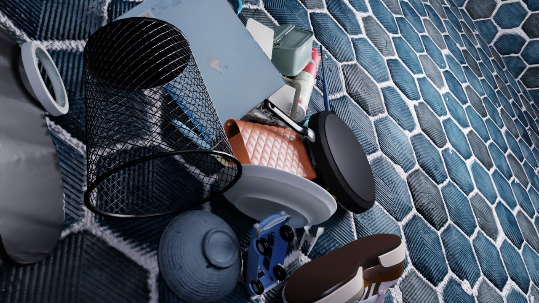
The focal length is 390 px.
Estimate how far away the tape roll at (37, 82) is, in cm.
47.8
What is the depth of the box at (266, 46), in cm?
73.3
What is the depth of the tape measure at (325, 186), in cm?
77.3
